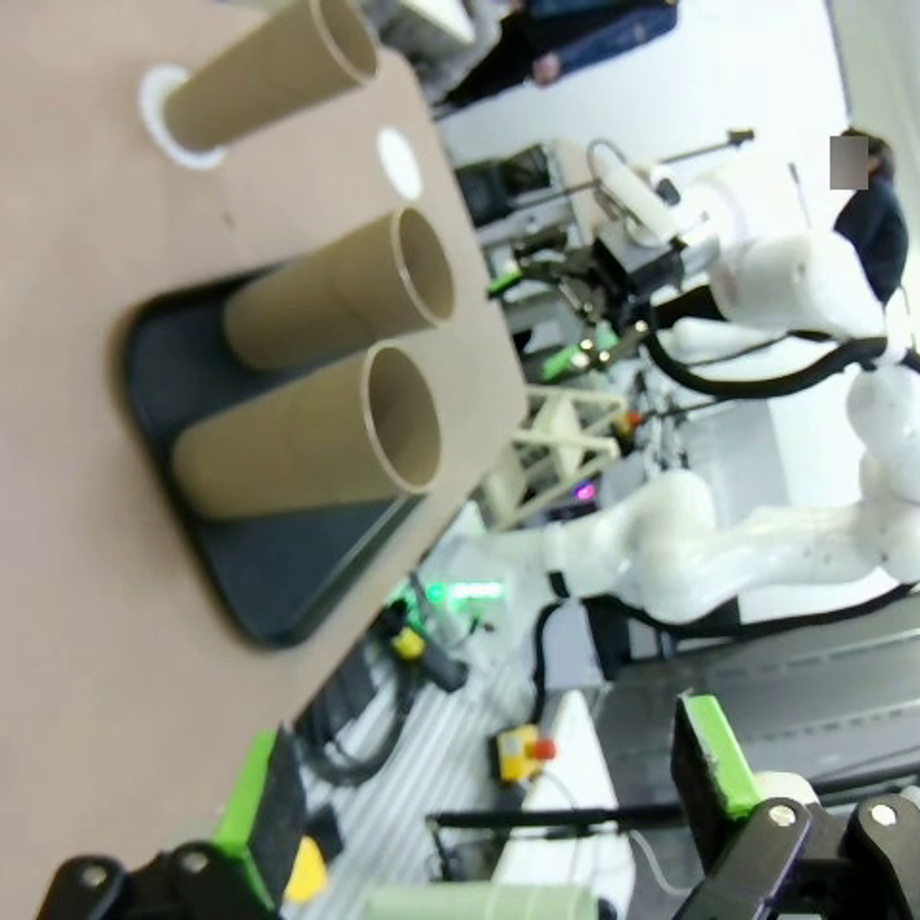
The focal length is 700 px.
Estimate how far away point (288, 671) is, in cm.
49.2
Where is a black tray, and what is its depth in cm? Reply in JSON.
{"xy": [282, 570], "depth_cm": 50.8}
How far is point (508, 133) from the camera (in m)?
2.898
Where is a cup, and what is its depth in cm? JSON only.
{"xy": [349, 432], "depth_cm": 35.3}
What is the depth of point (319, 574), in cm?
54.5
